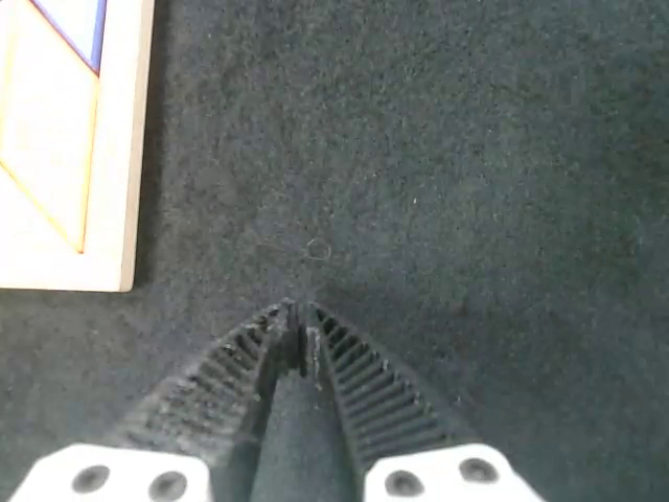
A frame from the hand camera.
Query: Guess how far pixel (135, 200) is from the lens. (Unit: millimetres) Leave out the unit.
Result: 137
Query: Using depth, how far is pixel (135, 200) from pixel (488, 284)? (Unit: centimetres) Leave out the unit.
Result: 10.4
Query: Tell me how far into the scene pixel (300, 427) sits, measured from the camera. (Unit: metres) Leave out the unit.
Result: 0.131
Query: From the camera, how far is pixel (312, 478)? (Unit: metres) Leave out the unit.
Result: 0.130
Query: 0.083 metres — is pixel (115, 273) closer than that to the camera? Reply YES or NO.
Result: NO
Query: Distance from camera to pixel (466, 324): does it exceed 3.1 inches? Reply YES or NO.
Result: YES
